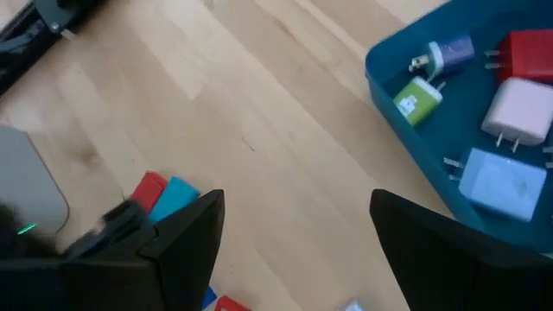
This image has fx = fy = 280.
how far apart the surface at <99, 167> and the surface at <530, 24> Somewhere around 508 millimetres.
Is the camera more than 180 millimetres away from the surface at <314, 15>? Return a boolean. True
I need to know if the surface at <311, 85> is closer than 500 millimetres to the camera. Return a boolean. True
